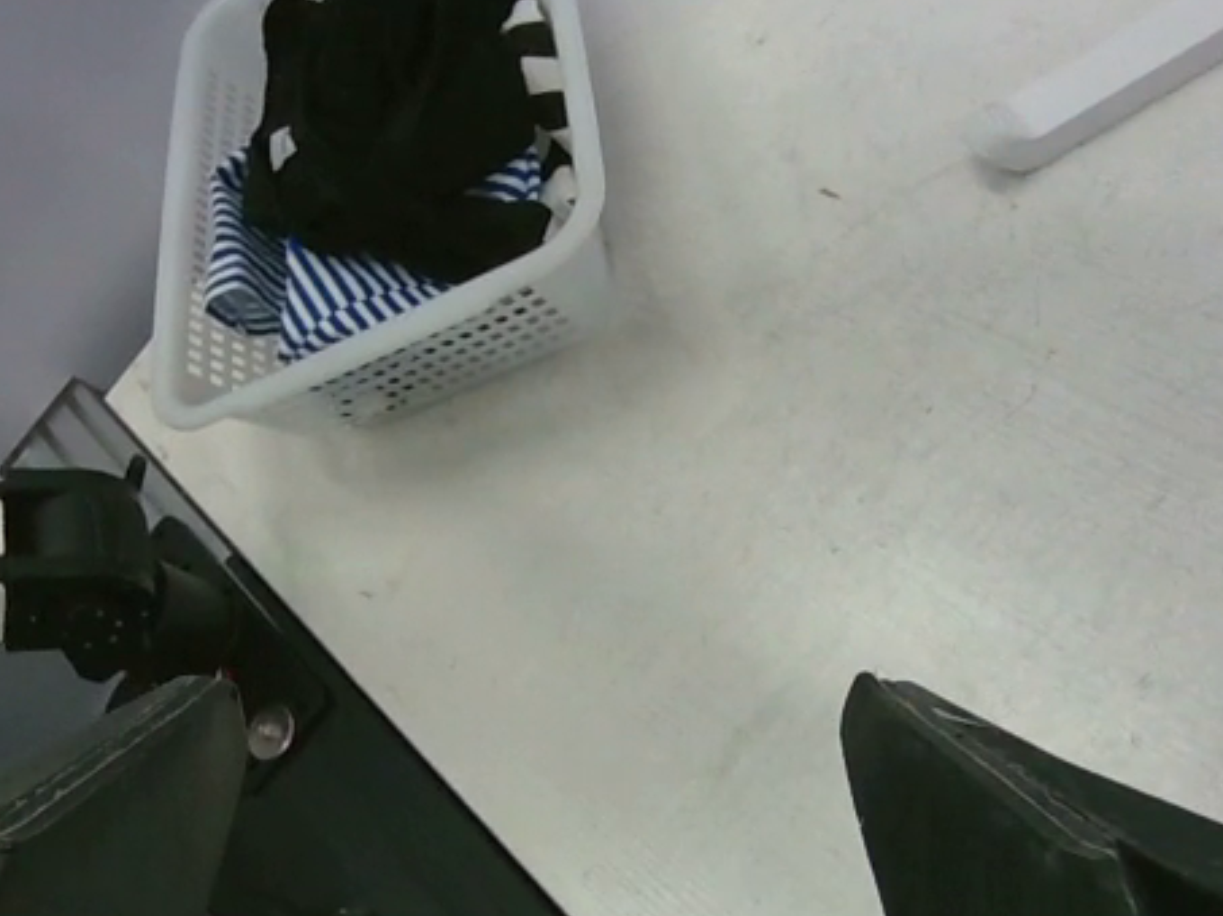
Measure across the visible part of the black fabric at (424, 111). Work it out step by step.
Real size ≈ 14.0 cm
Endpoints: (258, 131), (529, 100)
Size in pixels = sqrt((529 - 258)^2 + (131 - 100)^2) = 273 px
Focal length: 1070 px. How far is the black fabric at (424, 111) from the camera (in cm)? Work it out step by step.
Depth = focal length * real size / size in pixels = 1070 * 14.0 / 273 = 54.9 cm
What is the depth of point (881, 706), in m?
0.136
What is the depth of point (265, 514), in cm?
63.8
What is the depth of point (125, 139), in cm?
72.2
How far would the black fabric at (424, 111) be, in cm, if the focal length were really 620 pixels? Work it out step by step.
Depth = focal length * real size / size in pixels = 620 * 14.0 / 273 = 31.8 cm
